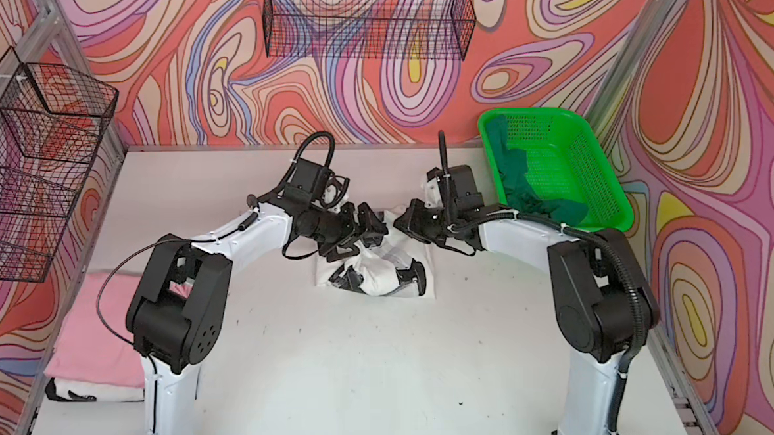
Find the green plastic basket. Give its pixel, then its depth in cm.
(566, 156), 121.1 cm
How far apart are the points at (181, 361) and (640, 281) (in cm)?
53.0
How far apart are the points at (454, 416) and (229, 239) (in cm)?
51.9
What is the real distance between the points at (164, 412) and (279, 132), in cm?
79.4
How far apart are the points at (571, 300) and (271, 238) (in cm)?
39.0
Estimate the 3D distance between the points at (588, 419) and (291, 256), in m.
0.478
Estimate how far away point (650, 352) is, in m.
0.903
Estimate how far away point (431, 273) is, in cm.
97.5
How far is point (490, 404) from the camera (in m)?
0.838
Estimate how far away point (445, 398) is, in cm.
83.6
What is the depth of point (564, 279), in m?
0.557
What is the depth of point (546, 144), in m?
1.237
